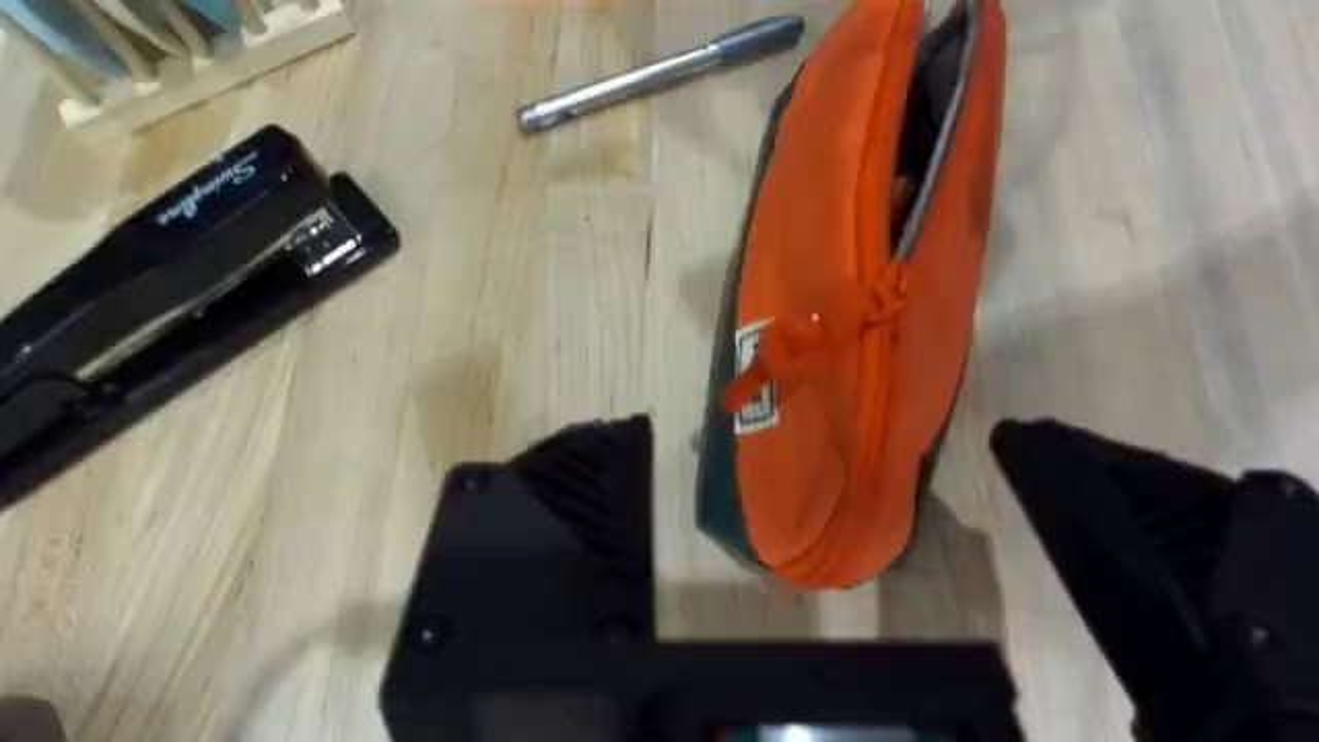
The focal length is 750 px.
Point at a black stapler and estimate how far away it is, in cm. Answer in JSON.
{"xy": [167, 271], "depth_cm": 25.0}
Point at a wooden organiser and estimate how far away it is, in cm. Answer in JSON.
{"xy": [196, 46], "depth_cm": 32.0}
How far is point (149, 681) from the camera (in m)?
0.25
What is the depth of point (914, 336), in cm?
21.4
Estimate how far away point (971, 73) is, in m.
0.24
